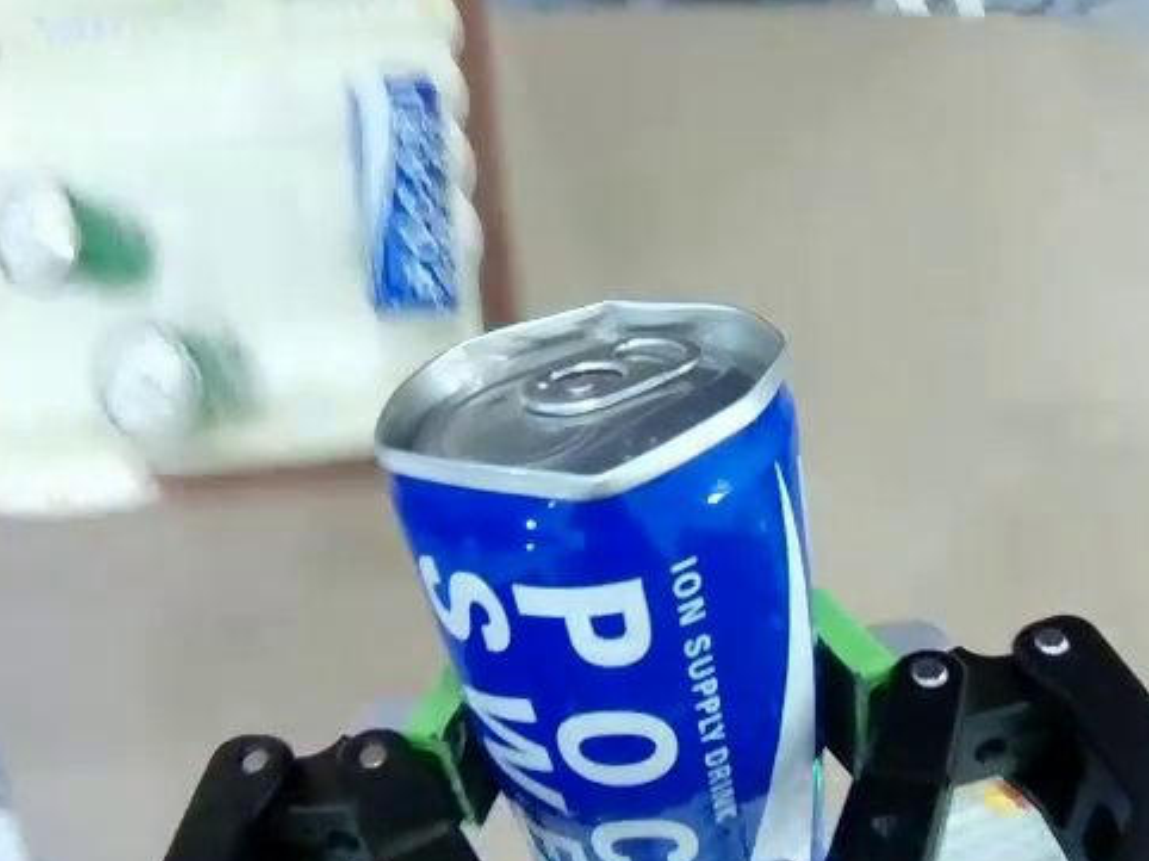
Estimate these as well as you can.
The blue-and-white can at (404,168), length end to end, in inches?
5.5in
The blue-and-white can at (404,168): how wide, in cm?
5.7cm
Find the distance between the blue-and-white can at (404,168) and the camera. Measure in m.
0.476m
